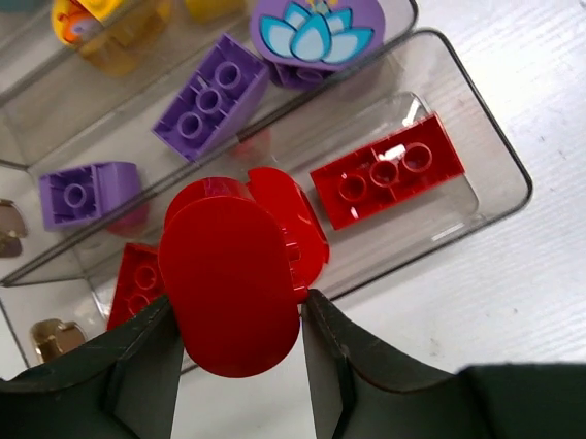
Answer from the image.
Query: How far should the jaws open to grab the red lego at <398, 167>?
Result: 3.0 cm
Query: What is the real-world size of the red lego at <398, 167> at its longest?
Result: 6.2 cm
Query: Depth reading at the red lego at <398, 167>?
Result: 18.5 cm
